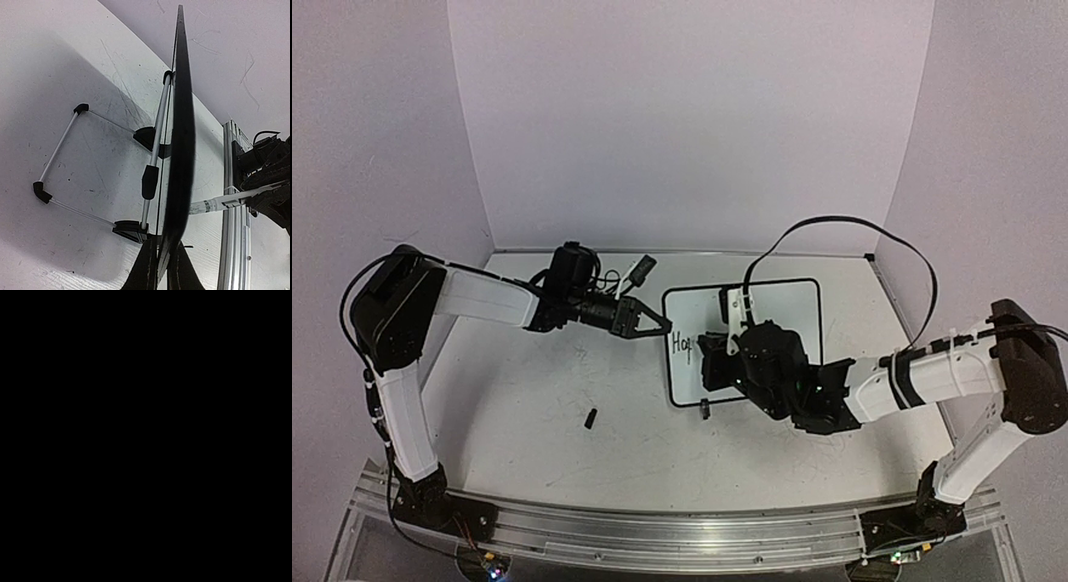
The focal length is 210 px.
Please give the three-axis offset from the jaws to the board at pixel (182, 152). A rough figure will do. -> Travel 5 millimeters right, 59 millimeters up and 11 millimeters back.
